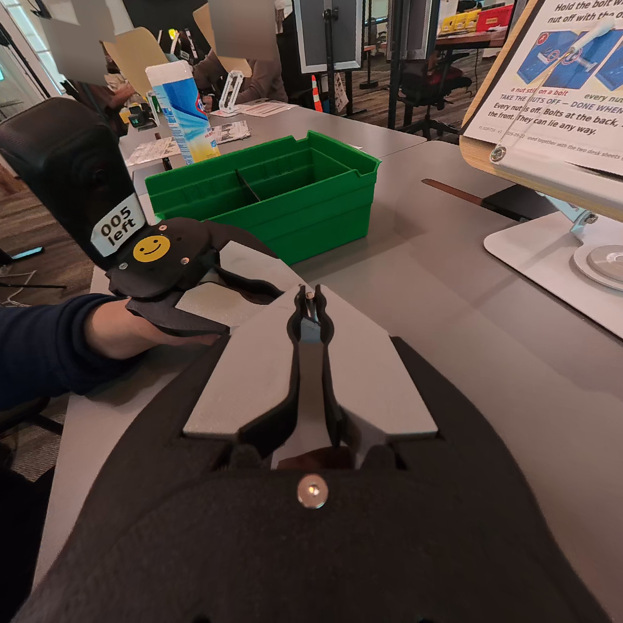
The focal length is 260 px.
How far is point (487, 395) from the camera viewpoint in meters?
0.211

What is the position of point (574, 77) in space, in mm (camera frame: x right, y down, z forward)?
(201, -179, 200)

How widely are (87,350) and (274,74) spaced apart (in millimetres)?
1886

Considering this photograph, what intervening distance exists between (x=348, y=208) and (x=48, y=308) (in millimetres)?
344

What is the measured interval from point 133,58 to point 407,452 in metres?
1.896

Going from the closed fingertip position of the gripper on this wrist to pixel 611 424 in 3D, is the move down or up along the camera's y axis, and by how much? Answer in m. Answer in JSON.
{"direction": "down", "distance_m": 0.095}

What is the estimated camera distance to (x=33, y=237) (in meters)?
2.535

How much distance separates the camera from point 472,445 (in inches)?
2.42

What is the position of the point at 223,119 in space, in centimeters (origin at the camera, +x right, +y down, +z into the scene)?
(-38.9, -84.3, 115.0)

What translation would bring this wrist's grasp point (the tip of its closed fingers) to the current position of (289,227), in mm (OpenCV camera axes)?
(-26, -88, 165)

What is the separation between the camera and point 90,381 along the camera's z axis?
26.2cm

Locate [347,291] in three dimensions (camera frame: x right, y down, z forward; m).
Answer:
(0.044, -0.024, 0.315)

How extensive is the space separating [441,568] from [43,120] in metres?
0.201

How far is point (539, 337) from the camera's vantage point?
23.9cm

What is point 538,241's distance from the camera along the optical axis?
0.320 metres

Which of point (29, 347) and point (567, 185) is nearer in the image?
point (567, 185)

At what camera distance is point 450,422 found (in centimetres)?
6.7

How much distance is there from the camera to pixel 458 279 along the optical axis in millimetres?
302

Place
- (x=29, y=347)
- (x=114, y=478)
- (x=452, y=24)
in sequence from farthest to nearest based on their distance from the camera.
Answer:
1. (x=452, y=24)
2. (x=29, y=347)
3. (x=114, y=478)

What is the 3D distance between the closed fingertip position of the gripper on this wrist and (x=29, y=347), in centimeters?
29.1

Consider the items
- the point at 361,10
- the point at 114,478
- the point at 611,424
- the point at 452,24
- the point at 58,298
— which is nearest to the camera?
the point at 114,478

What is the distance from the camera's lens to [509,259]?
1.006 feet

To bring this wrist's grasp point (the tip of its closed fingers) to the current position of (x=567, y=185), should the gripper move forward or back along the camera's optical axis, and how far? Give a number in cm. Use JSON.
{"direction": "forward", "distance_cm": 3.8}

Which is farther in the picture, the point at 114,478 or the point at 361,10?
the point at 361,10

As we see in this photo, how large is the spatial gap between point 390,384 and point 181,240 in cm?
17.5

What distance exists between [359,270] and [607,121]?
8.96 inches

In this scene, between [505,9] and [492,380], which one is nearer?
[492,380]
